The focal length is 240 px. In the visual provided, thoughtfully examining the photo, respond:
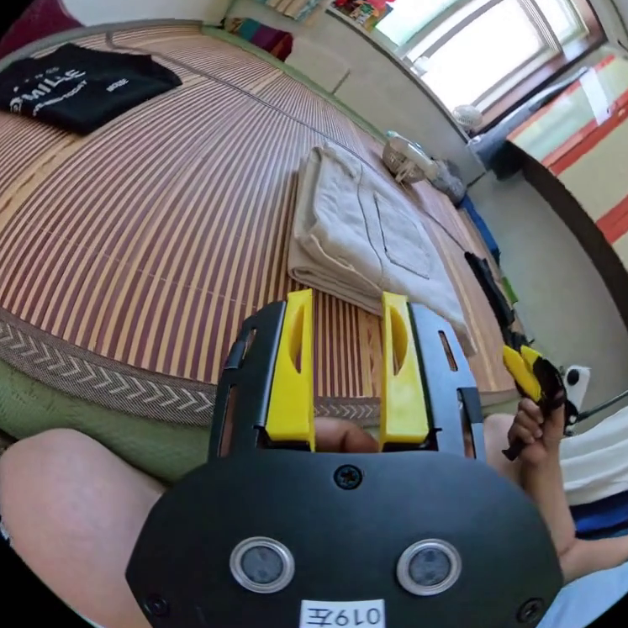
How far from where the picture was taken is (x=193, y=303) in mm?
245

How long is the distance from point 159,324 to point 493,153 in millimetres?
2667

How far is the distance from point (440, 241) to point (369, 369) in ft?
2.726

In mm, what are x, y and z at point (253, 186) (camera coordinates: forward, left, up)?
(373, 111, 220)

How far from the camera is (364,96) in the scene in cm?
144.5

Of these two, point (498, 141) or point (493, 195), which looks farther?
point (493, 195)

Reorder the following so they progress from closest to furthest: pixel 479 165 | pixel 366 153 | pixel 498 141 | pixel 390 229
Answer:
pixel 390 229 < pixel 366 153 < pixel 498 141 < pixel 479 165

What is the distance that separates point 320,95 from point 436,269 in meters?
1.496

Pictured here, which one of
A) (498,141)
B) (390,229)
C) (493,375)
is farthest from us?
(498,141)

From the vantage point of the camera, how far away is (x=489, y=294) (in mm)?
1032

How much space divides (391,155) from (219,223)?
1209mm

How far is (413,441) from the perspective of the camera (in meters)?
0.063

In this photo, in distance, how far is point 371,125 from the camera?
1611 mm

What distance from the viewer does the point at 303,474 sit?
0.166 ft

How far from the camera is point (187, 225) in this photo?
273 millimetres

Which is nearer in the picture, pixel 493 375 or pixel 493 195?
pixel 493 375

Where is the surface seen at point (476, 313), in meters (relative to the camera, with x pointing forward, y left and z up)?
(0.793, -0.632, -0.006)

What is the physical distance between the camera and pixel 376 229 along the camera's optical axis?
410 millimetres

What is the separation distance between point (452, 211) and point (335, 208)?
72.90 inches

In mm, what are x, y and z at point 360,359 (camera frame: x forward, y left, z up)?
(370, -72, -73)

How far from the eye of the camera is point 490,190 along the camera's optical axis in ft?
6.419

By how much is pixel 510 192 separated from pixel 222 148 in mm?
2824

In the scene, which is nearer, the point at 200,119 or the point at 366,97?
the point at 200,119
